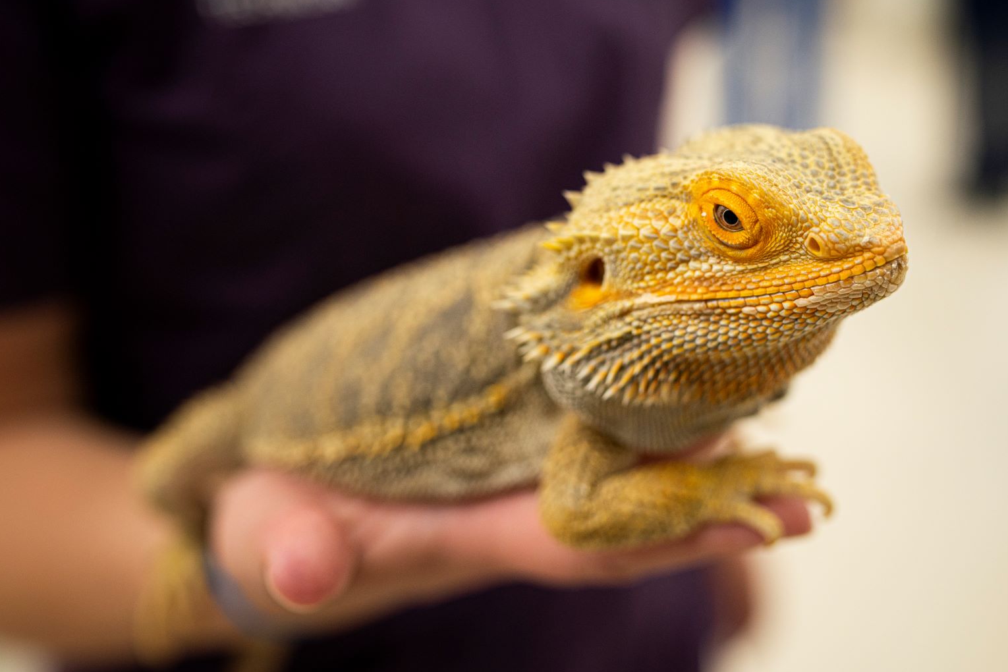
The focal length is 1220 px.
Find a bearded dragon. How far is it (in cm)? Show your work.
Position in the image: (574, 348)
Opposite edges: (146, 490), (904, 245)
Span in pixels = √((904 - 146)² + (490 - 245)²) = 797 px
Physical span ≈ 13.5 cm
Distance = focal length · physical span / span in pixels = 1220 · 13.5 / 797 = 20.7 cm
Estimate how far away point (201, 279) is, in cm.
27.3
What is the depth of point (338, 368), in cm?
25.4
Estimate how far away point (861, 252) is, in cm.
17.1
